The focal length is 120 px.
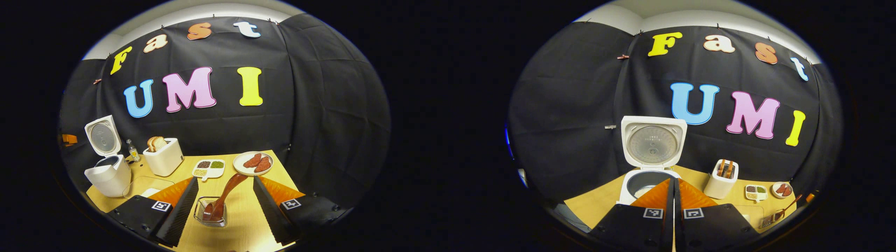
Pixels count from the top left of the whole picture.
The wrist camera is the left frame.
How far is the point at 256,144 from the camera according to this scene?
77.6 cm

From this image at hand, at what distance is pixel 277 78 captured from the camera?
2.127 feet

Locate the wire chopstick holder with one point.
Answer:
[210, 223]

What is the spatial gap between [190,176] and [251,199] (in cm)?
30.8

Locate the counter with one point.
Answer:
(245, 223)

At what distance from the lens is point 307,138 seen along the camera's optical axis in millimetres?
614

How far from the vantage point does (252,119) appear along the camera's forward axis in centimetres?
72.5

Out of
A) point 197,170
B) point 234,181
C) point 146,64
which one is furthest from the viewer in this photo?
point 146,64

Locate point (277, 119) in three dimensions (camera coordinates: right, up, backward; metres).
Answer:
(0.380, 0.073, -0.730)

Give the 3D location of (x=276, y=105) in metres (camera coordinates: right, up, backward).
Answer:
(0.358, 0.187, -0.701)

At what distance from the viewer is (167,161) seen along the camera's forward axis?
48.3 centimetres

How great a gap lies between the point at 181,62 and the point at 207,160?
75.6 cm

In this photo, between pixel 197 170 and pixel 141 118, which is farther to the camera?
pixel 141 118

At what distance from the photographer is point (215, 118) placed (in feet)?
2.36

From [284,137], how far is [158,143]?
0.84 m

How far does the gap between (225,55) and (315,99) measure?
26.44 inches

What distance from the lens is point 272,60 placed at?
24.04 inches

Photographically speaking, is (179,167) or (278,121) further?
(278,121)

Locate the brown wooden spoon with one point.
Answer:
[224, 198]

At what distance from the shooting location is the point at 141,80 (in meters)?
0.61
